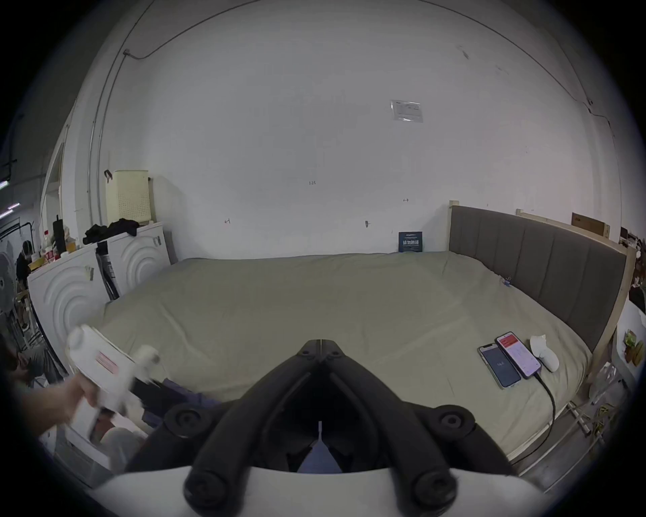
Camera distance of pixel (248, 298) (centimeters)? 68.5 cm
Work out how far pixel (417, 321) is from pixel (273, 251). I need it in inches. 40.6 in
